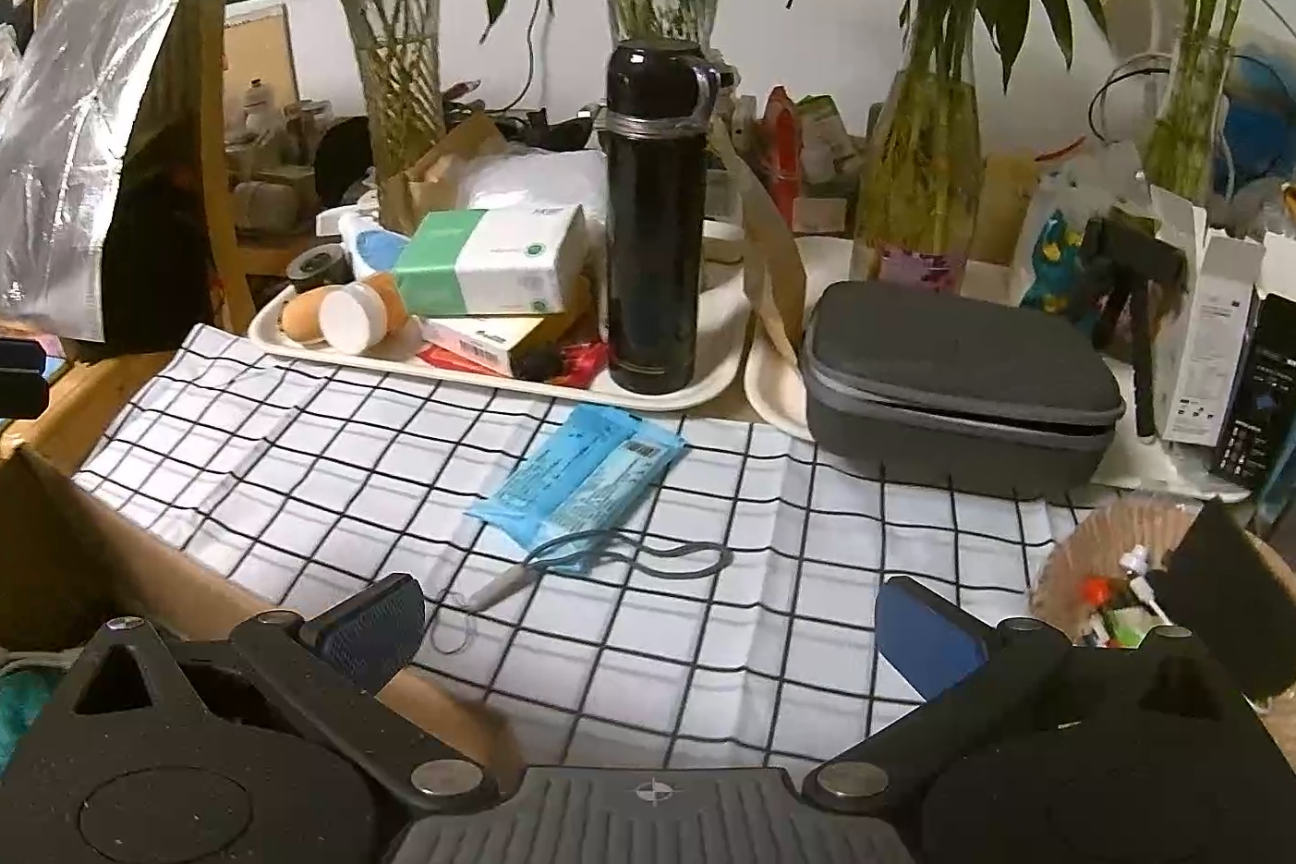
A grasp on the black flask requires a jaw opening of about 6.0 cm.
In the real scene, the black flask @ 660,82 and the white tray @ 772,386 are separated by 23.1 cm, point to point.
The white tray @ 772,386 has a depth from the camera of 49.7 cm.
